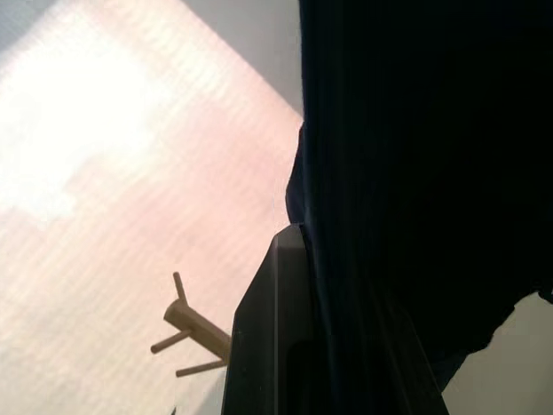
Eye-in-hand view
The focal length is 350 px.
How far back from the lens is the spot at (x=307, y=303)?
About 0.069 meters.
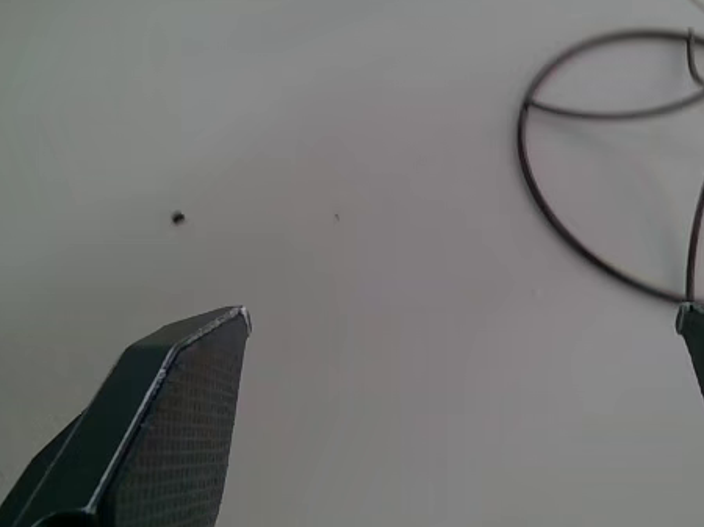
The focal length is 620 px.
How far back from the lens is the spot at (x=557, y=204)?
About 0.253 meters.
